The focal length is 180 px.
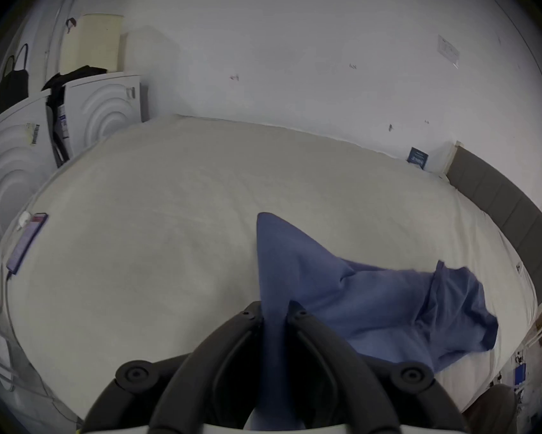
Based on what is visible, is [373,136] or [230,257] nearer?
[230,257]

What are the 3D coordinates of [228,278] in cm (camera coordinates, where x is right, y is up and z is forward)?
(-4.8, -6.9, 19.3)

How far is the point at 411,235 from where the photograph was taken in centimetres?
30.3

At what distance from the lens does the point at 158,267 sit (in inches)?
7.31

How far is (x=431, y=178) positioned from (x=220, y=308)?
1.22 meters

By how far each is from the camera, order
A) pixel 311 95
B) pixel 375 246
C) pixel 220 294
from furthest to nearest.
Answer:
pixel 311 95 → pixel 375 246 → pixel 220 294

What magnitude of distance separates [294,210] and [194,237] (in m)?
0.17

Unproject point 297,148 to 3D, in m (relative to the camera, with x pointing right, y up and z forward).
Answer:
(0.091, 0.236, 0.594)

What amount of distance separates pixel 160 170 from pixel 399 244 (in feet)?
1.69

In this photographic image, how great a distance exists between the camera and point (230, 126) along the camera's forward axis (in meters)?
0.76

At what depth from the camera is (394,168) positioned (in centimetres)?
69.7

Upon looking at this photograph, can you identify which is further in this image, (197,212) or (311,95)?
(311,95)

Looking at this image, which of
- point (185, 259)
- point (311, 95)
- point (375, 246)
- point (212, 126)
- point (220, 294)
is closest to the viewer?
point (220, 294)

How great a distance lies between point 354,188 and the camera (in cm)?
41.2

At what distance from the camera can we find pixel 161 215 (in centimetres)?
25.0

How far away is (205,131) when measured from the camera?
63.2cm

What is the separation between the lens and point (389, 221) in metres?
0.33

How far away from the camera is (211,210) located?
274 millimetres

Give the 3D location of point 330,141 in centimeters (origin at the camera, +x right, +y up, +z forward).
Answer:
(29.4, 37.6, 82.0)

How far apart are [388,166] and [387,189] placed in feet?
1.14

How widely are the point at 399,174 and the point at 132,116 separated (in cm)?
145.8

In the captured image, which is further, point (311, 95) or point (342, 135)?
point (342, 135)

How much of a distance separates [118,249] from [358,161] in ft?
2.42
